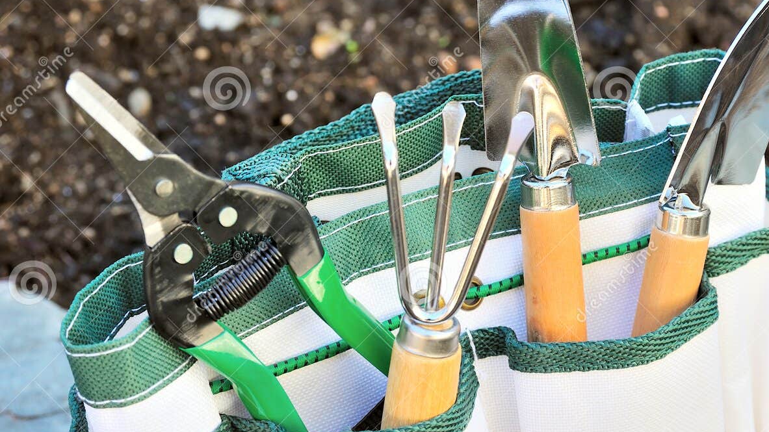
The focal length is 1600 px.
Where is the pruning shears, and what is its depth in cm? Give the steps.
Pixel: (206, 224)
Opposite edges: (69, 80), (384, 373)
Apparent size = sqrt((384 - 69)^2 + (373 - 80)^2) = 430 px
Real size ≈ 17.7 cm
Depth = focal length * real size / apparent size = 1600 * 17.7 / 430 = 65.9 cm
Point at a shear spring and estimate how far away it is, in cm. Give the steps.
Pixel: (242, 281)
Opposite edges: (204, 312), (279, 251)
Apparent size = sqrt((279 - 204)^2 + (312 - 251)^2) = 97 px
Real size ≈ 4.1 cm
Depth = focal length * real size / apparent size = 1600 * 4.1 / 97 = 67.6 cm
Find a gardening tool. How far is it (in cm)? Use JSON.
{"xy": [558, 117], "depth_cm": 72.2}
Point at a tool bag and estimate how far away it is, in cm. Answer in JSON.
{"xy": [511, 388], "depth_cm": 75.8}
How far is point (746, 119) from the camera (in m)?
0.733
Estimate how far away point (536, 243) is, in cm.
71.8
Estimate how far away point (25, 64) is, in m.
1.214
